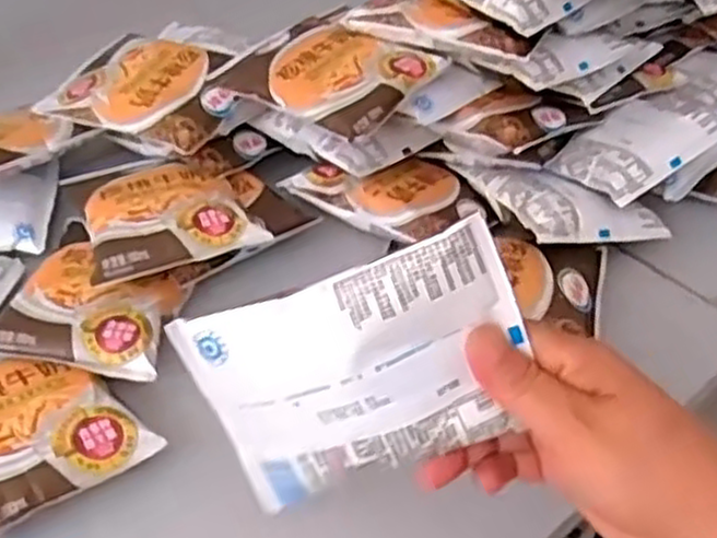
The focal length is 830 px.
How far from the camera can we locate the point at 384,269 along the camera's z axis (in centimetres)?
31.7

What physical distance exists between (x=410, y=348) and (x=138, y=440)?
15.6cm

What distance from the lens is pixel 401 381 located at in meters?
0.332

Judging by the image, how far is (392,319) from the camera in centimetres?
32.0

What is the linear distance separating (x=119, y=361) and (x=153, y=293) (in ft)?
0.165

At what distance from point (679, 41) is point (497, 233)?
0.266m

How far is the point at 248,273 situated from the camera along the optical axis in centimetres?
49.8

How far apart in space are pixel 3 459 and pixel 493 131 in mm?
329

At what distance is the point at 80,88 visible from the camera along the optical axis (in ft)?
1.806

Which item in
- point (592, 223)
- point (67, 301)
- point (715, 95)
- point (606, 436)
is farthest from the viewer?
point (715, 95)

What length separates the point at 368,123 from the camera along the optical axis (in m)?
0.490

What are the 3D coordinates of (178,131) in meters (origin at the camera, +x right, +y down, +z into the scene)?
(-0.112, -0.085, 0.512)

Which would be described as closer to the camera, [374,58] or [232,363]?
[232,363]

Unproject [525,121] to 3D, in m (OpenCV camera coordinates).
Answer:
(0.103, -0.091, 0.515)

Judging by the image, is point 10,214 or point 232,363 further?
point 10,214

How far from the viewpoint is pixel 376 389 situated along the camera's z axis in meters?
0.331

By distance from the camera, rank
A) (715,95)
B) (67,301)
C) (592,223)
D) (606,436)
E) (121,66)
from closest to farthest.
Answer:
(606,436) → (67,301) → (592,223) → (121,66) → (715,95)

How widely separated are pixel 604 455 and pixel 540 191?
23.8cm

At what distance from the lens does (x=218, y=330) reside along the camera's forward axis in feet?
1.081

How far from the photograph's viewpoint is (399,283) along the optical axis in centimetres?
31.7

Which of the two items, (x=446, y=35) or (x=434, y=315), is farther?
(x=446, y=35)

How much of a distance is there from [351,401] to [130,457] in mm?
130

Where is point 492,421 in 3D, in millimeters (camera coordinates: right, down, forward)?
(55, 63, 341)
